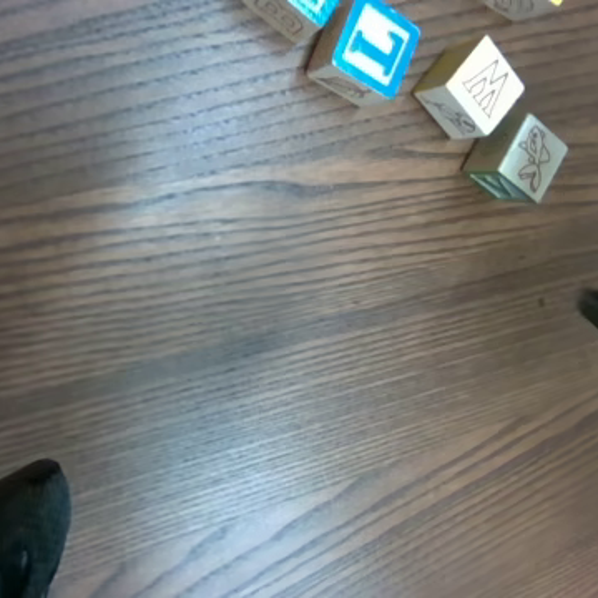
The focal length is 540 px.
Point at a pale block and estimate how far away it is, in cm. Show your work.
Pixel: (469, 88)
Edges: (442, 55), (499, 122)
Apparent span = √((499 − 442)² + (122 − 55)²) = 88 px
Actual span ≈ 3.9 cm
Distance from the camera = focal length × actual span ÷ apparent span = 540 × 3.9 ÷ 88 = 23.9 cm
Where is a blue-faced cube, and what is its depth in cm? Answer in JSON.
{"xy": [366, 47], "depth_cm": 20.6}
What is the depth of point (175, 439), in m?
0.24
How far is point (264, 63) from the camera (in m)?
0.22
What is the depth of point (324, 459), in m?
0.27
